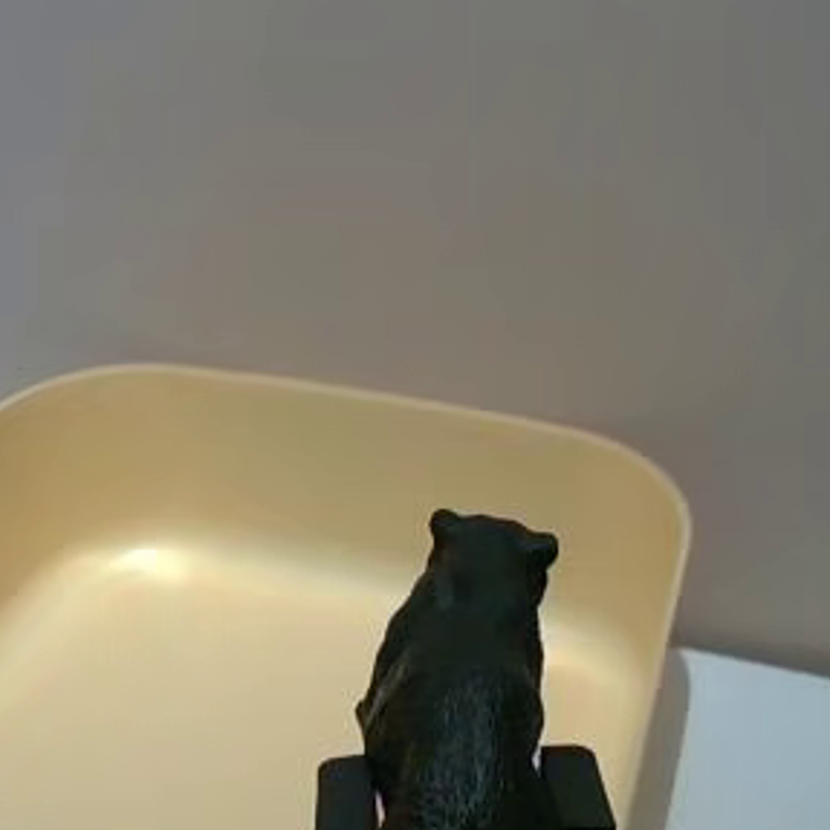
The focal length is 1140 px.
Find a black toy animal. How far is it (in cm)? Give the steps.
Location: (461, 681)
Opposite edges: (368, 769), (536, 769)
Size in the image = 536 - 368 = 168 px
True size ≈ 2.4 cm
Depth = focal length × true size / size in the image = 1140 × 2.4 / 168 = 16.3 cm
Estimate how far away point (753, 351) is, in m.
0.34
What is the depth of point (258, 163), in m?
0.35
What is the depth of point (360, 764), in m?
0.17
